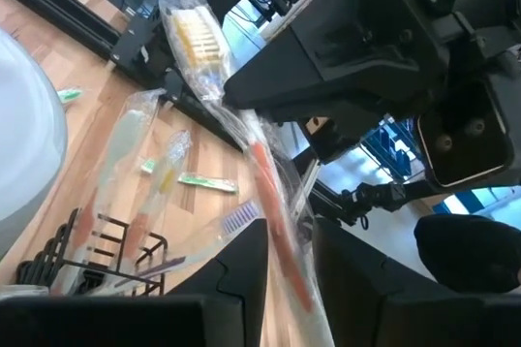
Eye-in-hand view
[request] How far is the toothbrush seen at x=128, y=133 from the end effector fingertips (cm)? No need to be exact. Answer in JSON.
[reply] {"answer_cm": 12}
